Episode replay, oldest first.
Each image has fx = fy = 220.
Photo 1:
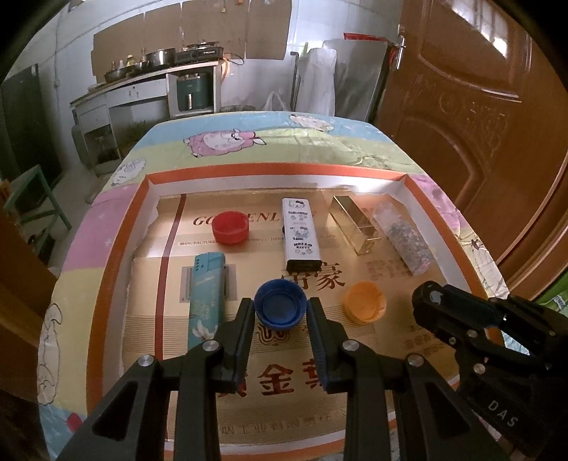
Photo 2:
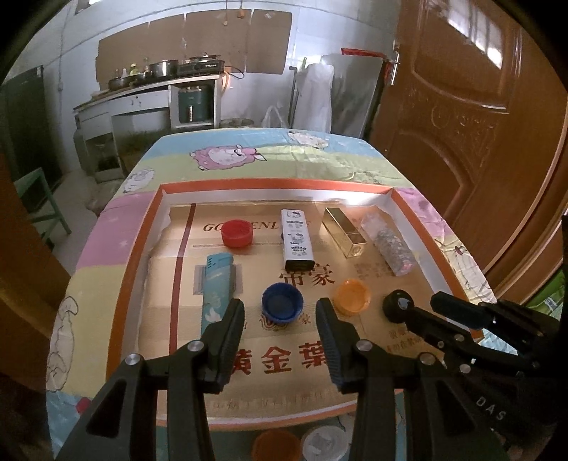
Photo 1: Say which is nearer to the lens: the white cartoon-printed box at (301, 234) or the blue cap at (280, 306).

The blue cap.

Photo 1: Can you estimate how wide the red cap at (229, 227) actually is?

29 mm.

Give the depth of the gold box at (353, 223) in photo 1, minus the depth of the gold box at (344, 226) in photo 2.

-35 mm.

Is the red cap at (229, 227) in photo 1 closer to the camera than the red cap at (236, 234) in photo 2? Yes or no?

Yes.

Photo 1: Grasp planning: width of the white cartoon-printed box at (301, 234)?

26 mm.

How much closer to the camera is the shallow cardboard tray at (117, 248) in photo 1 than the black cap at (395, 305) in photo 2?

33 mm.

